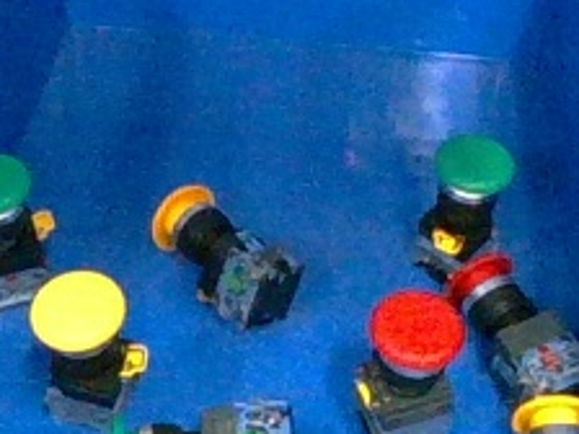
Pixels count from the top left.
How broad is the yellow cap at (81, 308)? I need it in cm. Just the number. 4.0
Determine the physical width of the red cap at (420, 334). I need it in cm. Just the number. 3.8
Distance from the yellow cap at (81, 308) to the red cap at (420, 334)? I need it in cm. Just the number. 14.2
